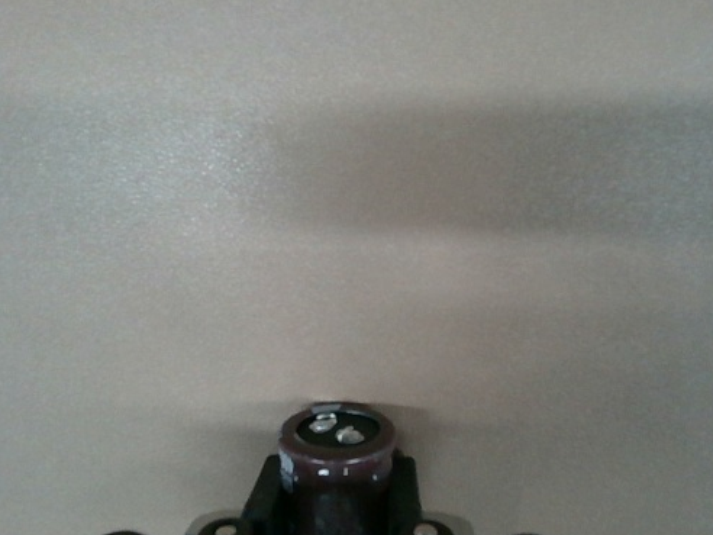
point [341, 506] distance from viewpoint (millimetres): 129
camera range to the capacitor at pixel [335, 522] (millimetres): 130
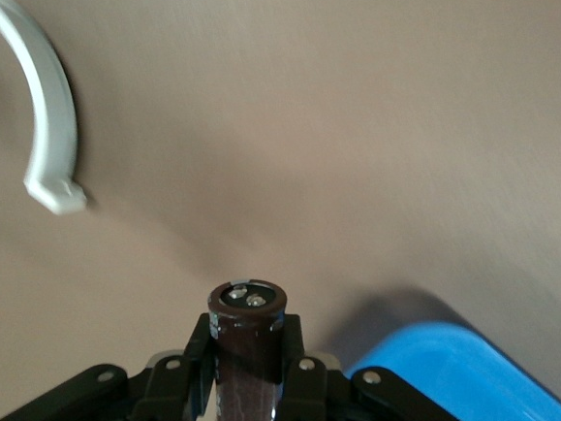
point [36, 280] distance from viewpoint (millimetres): 269
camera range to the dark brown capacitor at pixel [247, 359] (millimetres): 130
